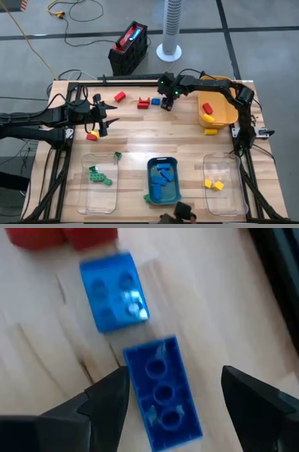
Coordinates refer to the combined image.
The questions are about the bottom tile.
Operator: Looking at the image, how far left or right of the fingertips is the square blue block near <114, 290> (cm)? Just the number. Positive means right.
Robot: -3.4
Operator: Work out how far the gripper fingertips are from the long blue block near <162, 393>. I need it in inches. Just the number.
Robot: 0.6
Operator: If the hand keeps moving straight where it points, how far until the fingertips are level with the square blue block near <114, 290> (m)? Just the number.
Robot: 0.022
